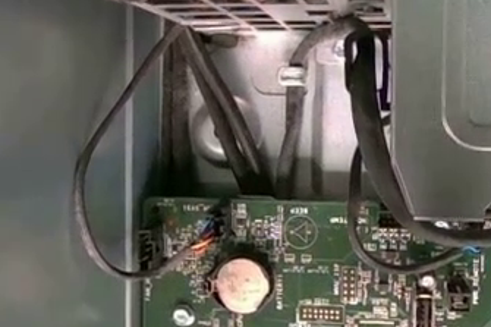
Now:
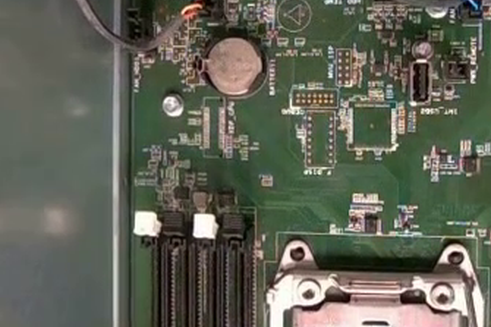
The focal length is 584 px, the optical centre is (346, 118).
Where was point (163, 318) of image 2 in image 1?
out of view
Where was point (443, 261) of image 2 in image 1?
out of view
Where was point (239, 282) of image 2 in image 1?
out of view
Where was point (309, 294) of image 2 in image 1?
out of view
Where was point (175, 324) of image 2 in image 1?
out of view
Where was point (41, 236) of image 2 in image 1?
out of view
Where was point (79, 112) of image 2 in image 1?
out of view
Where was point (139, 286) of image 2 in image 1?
out of view
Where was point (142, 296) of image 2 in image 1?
out of view
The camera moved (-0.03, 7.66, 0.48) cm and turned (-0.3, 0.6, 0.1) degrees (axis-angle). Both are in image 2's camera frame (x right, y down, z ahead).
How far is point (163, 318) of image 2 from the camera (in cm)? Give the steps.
Same point in image 1: out of view, so can't triangulate
Depth ≈ 20.6 cm
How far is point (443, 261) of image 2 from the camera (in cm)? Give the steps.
Same point in image 1: out of view, so can't triangulate
Depth ≈ 20.2 cm
